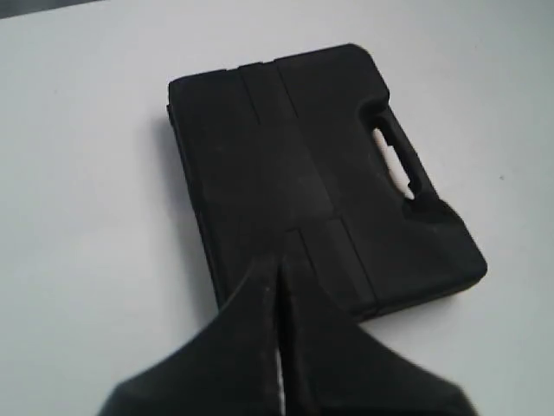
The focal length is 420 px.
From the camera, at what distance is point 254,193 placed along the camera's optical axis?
0.359m

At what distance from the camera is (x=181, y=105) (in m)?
0.398

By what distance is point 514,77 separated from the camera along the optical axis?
508 mm

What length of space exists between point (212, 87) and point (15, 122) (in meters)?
0.219

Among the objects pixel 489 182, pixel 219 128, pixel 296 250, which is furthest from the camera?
pixel 489 182

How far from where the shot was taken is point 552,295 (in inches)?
15.42

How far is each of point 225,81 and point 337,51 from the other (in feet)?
0.397

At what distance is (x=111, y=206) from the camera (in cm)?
41.3

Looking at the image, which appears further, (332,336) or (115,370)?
(115,370)

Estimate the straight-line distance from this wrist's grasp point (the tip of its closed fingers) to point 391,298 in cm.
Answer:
23.4

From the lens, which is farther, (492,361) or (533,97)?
(533,97)

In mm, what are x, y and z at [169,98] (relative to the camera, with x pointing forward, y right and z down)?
(410, -102, -87)

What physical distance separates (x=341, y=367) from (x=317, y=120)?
347 mm

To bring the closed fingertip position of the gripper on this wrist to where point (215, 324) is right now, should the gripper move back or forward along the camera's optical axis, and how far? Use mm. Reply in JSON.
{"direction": "back", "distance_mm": 40}

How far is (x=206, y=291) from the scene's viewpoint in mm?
380

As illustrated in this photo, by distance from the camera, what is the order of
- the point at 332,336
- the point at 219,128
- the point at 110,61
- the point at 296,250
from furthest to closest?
1. the point at 110,61
2. the point at 219,128
3. the point at 296,250
4. the point at 332,336

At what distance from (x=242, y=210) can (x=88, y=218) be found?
0.160 metres

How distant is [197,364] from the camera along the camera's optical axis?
0.064m

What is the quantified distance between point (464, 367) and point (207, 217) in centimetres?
24.9

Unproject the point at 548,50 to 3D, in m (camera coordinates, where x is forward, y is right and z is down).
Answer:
(0.530, 0.336, -0.170)

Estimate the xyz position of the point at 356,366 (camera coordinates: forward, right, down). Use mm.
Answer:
(64, 12, 26)

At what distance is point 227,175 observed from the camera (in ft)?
1.200

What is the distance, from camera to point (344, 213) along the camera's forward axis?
14.03 inches

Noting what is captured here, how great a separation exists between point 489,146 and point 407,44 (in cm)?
16.0

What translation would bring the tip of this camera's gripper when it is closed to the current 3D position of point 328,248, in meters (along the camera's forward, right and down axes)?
(0.221, 0.041, 0.016)

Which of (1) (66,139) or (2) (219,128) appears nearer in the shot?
(2) (219,128)

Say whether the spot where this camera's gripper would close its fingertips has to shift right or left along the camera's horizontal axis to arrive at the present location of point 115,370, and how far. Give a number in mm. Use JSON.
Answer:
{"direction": "left", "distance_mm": 132}
